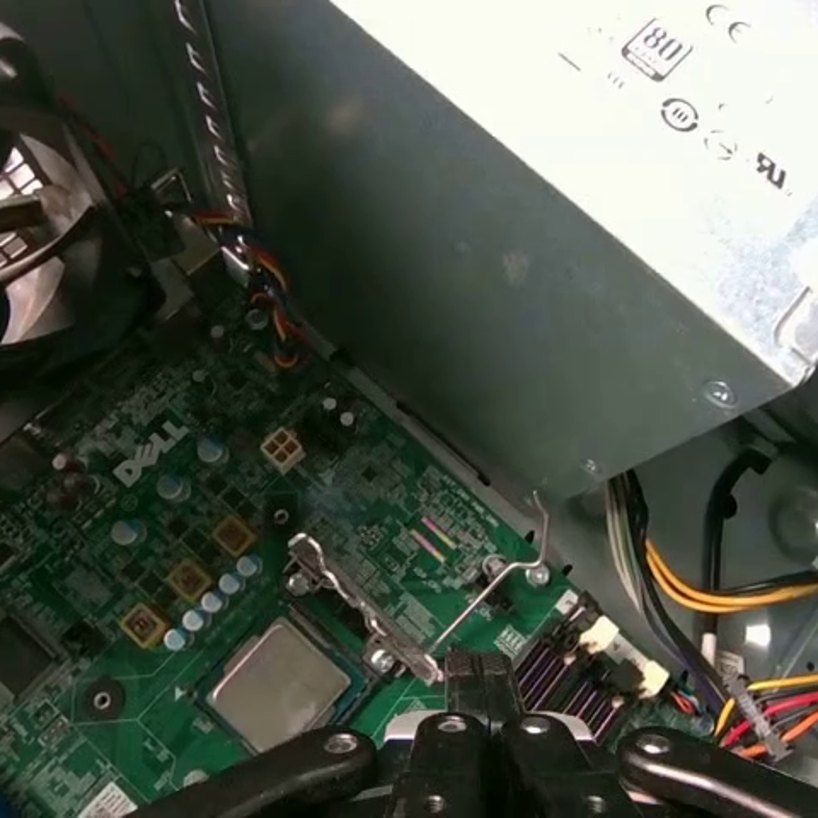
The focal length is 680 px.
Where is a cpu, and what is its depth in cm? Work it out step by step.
Location: (282, 684)
Endpoints: (237, 732), (317, 648)
Apparent size = √((317 − 237)² + (732 − 648)²) = 116 px
Actual size ≈ 3.3 cm
Depth = focal length × actual size / apparent size = 680 × 3.3 / 116 = 19.3 cm
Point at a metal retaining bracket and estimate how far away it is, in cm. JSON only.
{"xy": [339, 588], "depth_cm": 21.6}
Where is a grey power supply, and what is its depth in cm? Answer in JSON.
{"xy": [575, 224], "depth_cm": 10.6}
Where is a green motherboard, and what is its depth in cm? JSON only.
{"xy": [99, 564], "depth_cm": 21.1}
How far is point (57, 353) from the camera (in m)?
0.170
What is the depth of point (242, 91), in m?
0.152
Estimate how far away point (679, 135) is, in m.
0.108
